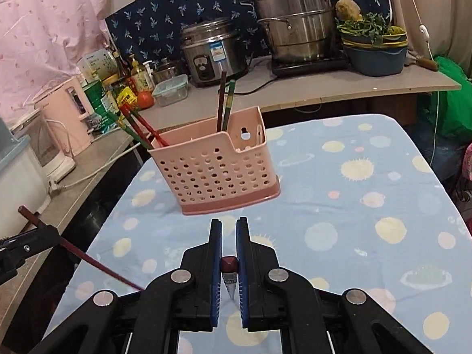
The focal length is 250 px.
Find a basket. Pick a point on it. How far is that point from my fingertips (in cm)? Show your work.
Where the fingertips would meet: pixel (232, 234), depth ≈ 12.9 cm
Basket: pixel (218, 169), depth ≈ 39.3 cm
Ahead = object depth - fingertip depth = 39.3 - 12.9 = 26.4 cm
Right of the fingertips ≈ -1.9 cm
Down from the fingertips ≈ -3.1 cm
Total distance = sqrt(ahead^2 + right^2 + down^2) = sqrt(26.4^2 + (-1.9)^2 + (-3.1)^2) = 26.6 cm
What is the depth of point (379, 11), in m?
0.79
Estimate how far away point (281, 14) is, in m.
0.70
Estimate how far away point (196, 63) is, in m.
0.93
